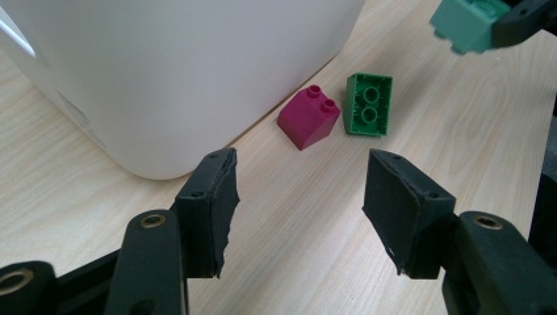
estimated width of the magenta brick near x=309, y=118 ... 1.6 inches
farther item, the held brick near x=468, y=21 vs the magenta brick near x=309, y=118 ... the magenta brick
